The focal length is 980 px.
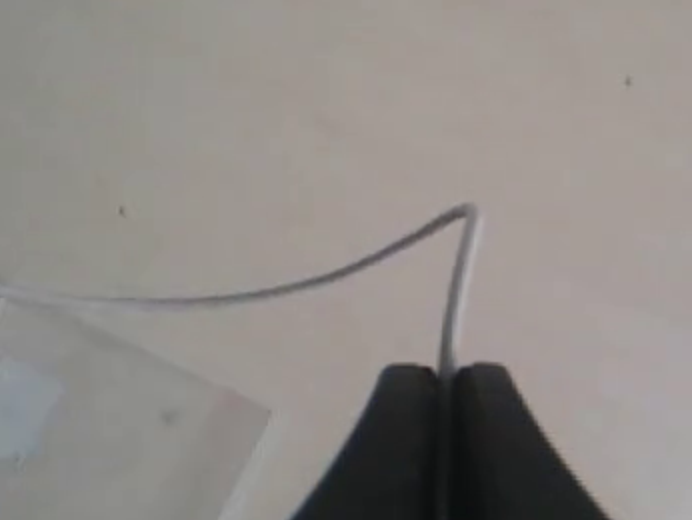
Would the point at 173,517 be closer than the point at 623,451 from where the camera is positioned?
Yes

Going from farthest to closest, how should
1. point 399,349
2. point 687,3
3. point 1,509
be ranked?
point 687,3
point 399,349
point 1,509

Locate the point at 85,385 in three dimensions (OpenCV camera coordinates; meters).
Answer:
(-0.093, 0.044, 0.374)

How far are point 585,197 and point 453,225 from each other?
0.070 m

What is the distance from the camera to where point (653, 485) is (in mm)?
444

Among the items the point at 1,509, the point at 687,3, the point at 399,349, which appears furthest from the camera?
the point at 687,3

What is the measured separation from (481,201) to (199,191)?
124 millimetres

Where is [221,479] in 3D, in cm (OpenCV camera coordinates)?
(-4.6, 8.1, 38.5)

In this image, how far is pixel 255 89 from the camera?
16.09 inches

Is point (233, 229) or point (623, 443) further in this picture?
point (623, 443)

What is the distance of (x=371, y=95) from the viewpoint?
42.4 cm

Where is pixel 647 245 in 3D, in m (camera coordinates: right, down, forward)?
(0.142, -0.007, 0.458)

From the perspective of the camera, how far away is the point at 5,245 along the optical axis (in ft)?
1.221

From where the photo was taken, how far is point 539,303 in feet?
1.431

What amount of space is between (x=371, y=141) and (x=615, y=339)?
0.473 ft

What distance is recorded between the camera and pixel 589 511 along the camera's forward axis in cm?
8.5

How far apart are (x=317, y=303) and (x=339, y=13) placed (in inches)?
4.98

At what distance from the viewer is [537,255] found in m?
0.439

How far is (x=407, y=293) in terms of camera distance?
0.418 m

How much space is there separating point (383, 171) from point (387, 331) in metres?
0.068

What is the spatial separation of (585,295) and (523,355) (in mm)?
43

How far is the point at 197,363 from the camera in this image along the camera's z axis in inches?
15.26
